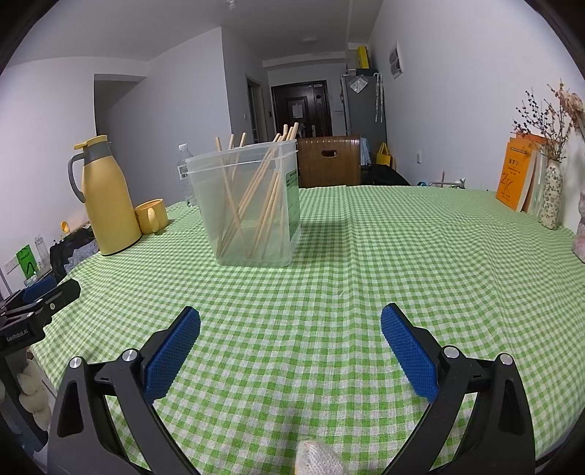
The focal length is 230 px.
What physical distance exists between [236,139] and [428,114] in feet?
7.661

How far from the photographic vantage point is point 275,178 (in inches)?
10.99

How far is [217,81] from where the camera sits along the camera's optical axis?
2.245 meters

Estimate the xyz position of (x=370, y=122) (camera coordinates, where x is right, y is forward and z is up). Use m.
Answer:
(1.092, 2.646, 1.639)

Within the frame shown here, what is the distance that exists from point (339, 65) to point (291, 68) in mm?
1009

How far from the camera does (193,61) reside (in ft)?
6.916

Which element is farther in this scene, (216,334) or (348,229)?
(348,229)

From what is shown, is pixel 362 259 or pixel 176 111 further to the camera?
pixel 176 111

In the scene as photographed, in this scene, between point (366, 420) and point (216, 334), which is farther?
point (216, 334)

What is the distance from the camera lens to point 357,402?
14.1cm

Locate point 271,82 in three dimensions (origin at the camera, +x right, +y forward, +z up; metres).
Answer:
(-0.430, 3.996, 3.481)

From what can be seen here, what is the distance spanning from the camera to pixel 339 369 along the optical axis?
17.3 cm

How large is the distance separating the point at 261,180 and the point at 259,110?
415.1cm

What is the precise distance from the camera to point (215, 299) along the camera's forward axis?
283 millimetres

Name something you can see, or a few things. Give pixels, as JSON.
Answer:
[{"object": "clear tub", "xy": [252, 252]}]

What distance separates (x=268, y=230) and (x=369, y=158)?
2.740 meters

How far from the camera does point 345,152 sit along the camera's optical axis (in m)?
1.273

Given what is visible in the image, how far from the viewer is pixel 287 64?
11.754 feet
